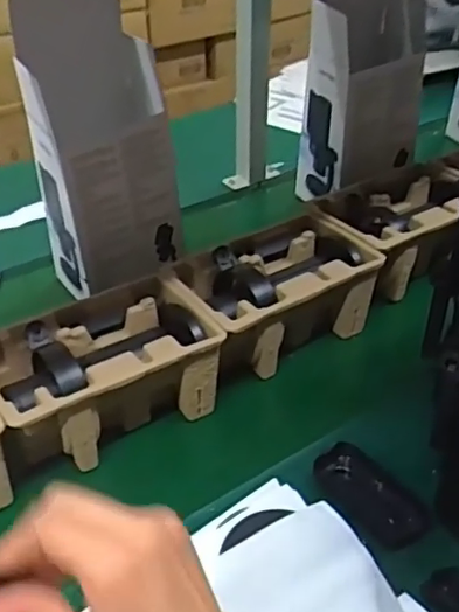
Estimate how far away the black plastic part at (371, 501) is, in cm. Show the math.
Edge pixels: (319, 456), (421, 537)
True size ~ 11.8 cm
Apparent size = sqrt((421 - 319)**2 + (537 - 456)**2) = 130 px
Focal length ~ 670 px
Distance from the camera = focal length * true size / apparent size = 670 * 11.8 / 130 = 60.8 cm
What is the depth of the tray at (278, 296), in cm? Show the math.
Edge pixels: (221, 328), (380, 253)
True size ~ 20.5 cm
Apparent size = sqrt((380 - 221)**2 + (328 - 253)**2) = 176 px
Distance from the camera = focal length * true size / apparent size = 670 * 20.5 / 176 = 78.0 cm
